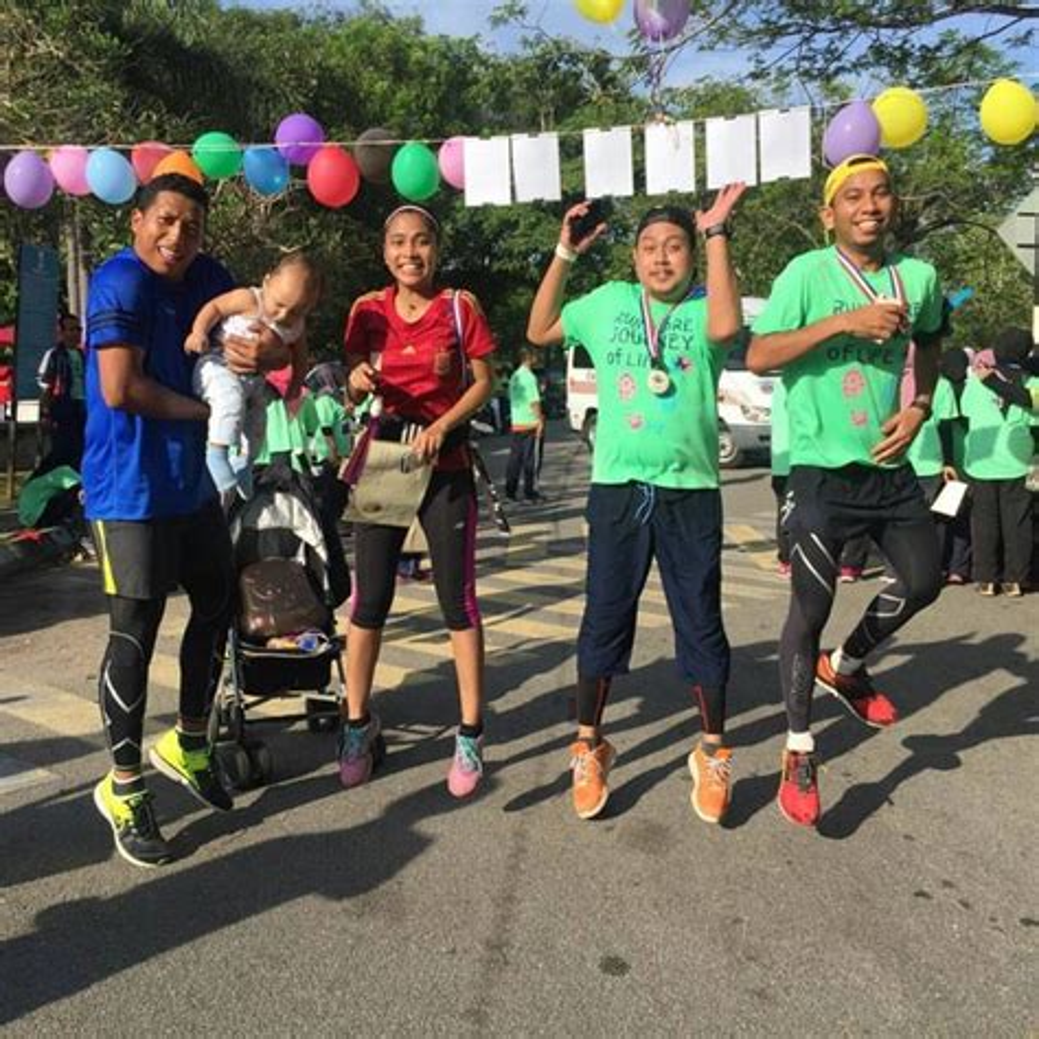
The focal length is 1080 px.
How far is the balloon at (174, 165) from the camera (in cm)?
762.5
